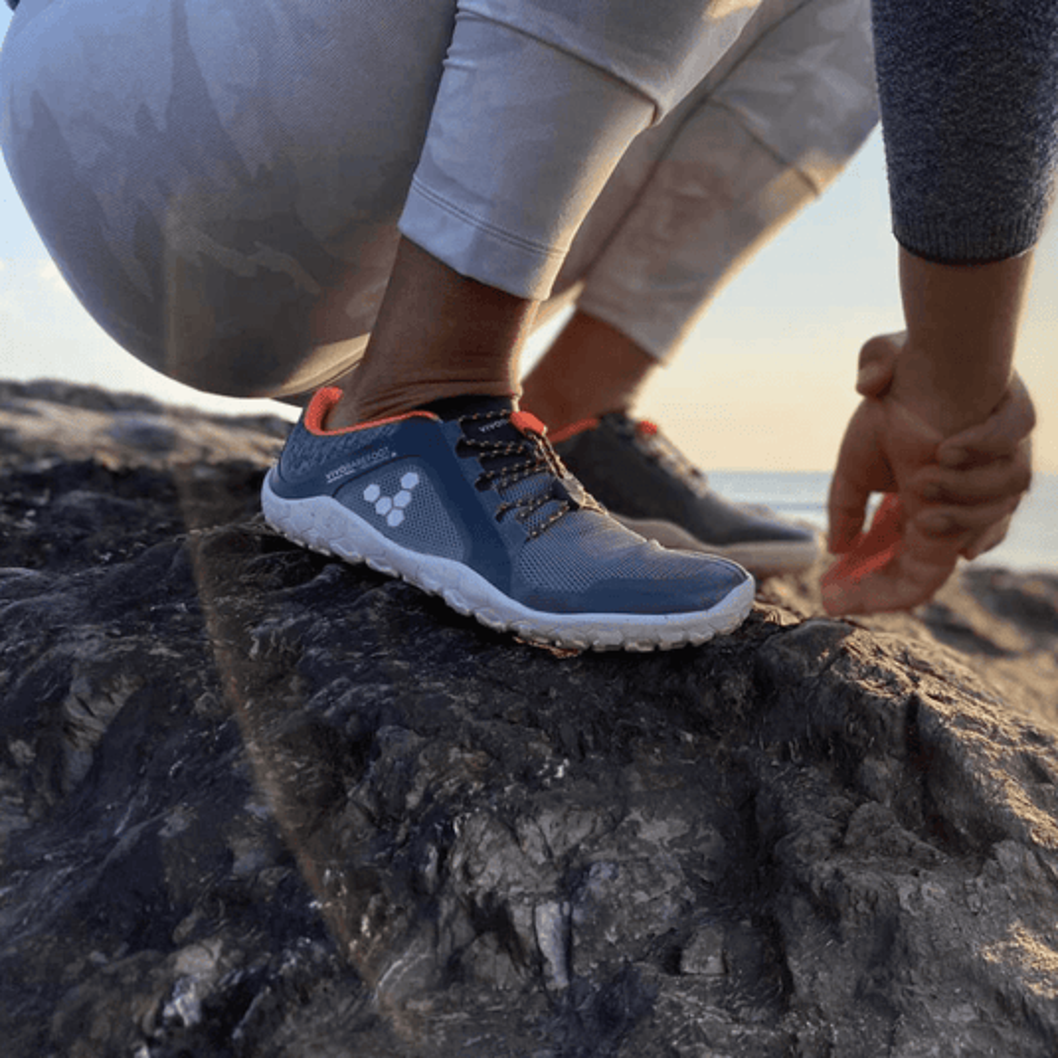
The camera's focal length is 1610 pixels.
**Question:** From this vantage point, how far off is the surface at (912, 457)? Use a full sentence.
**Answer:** In camera coordinates, the surface at (912, 457) has a depth of 102.3cm.

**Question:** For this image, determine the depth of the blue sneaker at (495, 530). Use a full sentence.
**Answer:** In camera coordinates, the blue sneaker at (495, 530) has a depth of 85.5cm.

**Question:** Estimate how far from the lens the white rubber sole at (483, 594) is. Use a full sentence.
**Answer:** From where the picture was taken, the white rubber sole at (483, 594) is about 83.4cm away.

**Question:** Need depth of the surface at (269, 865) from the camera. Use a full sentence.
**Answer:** Along the camera's viewing axis, the surface at (269, 865) is 70.7cm out.

